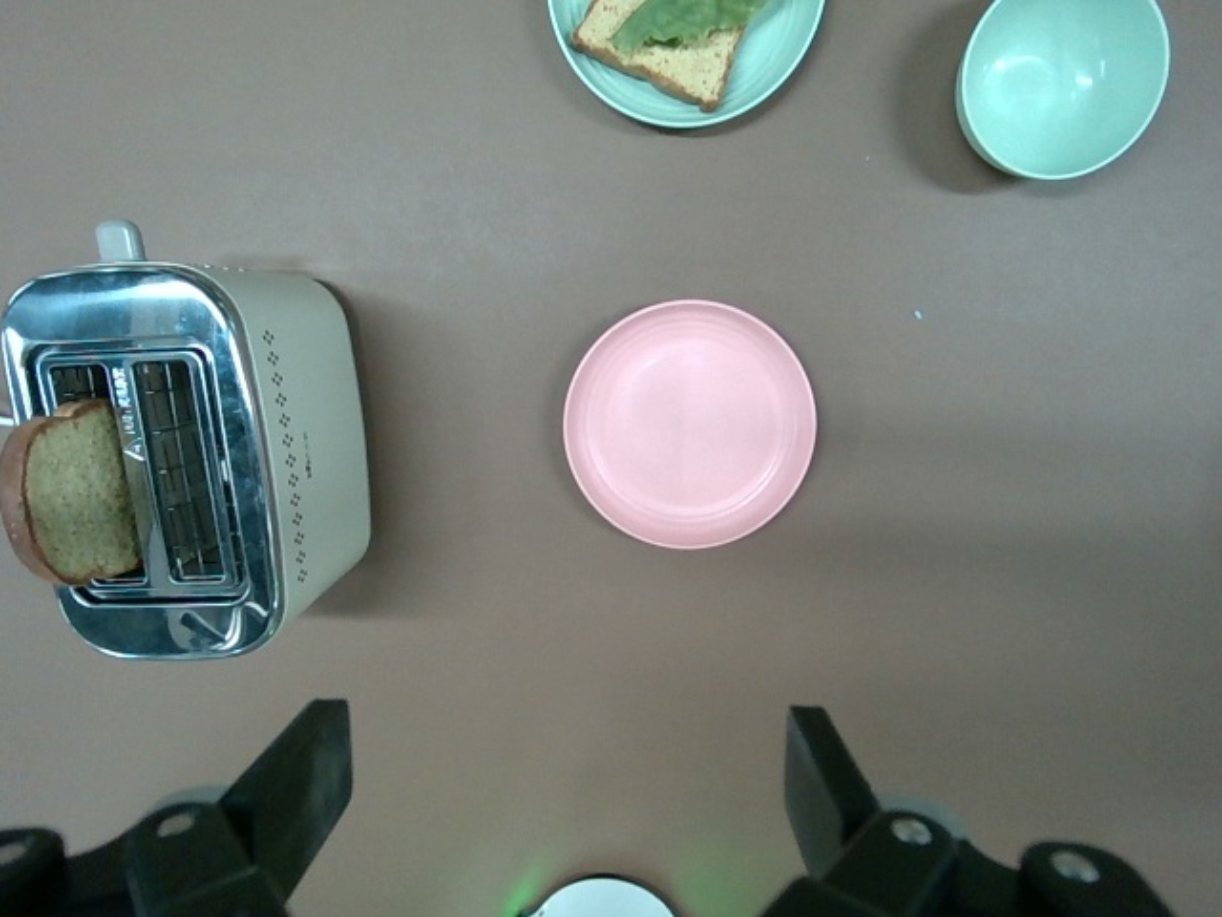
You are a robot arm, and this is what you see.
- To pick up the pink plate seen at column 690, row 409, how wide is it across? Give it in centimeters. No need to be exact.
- 20 centimeters
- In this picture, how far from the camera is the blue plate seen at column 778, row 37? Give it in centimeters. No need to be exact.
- 53 centimeters
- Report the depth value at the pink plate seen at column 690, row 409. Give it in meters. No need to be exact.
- 0.61 meters
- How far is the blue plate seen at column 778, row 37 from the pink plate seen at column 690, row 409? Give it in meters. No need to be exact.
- 0.28 meters
